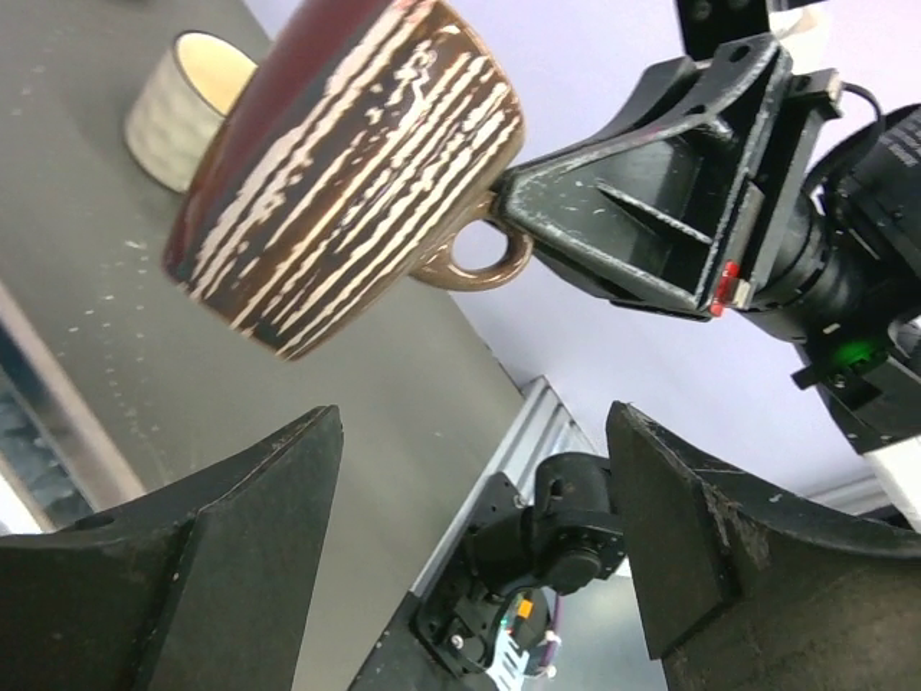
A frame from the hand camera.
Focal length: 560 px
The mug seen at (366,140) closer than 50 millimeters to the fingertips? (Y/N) N
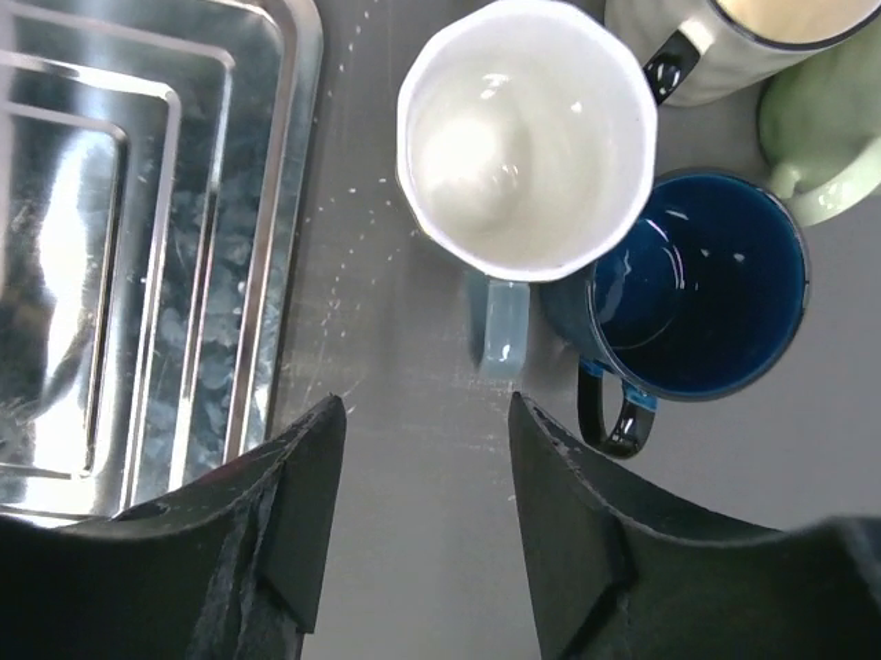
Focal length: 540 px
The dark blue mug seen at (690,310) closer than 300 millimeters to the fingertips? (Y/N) Y
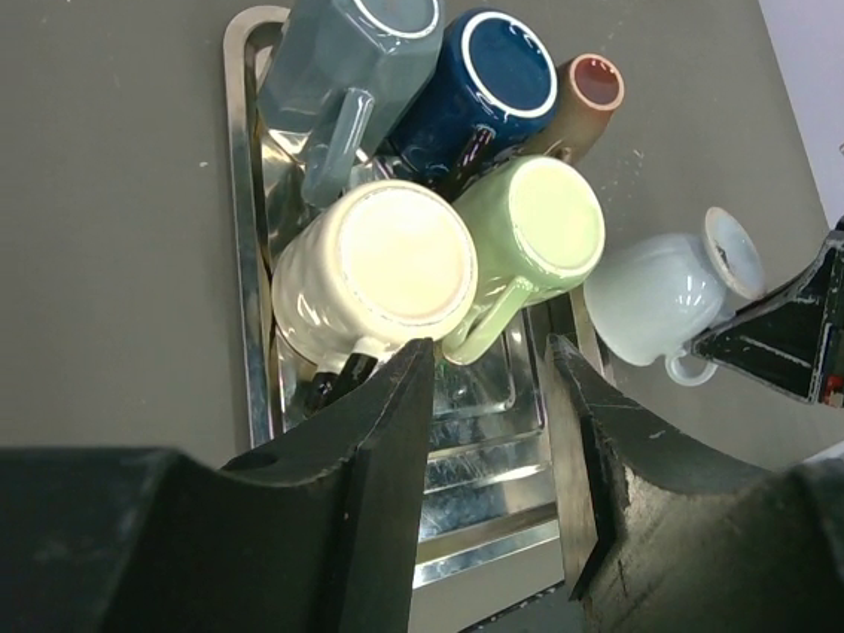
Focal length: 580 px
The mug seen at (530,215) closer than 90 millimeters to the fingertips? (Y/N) N
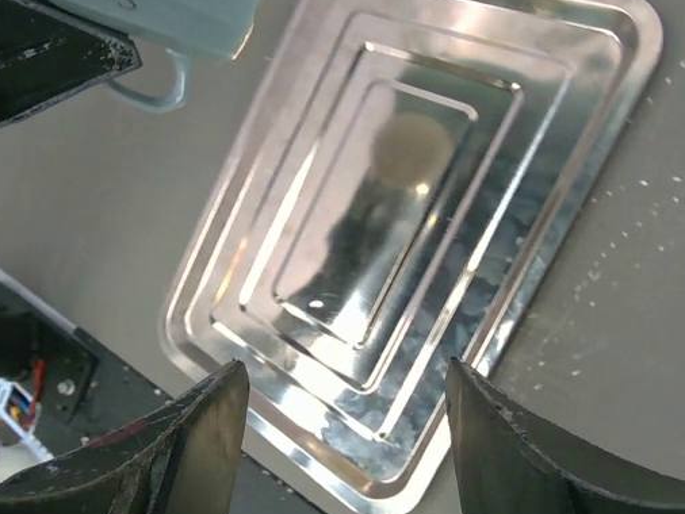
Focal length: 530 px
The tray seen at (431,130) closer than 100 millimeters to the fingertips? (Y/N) N
